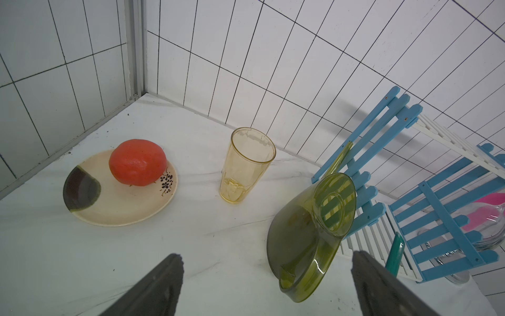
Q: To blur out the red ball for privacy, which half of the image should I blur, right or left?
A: left
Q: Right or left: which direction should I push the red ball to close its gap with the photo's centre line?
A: right
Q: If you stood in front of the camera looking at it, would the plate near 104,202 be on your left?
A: no
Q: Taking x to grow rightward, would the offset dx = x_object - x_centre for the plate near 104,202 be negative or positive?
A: negative
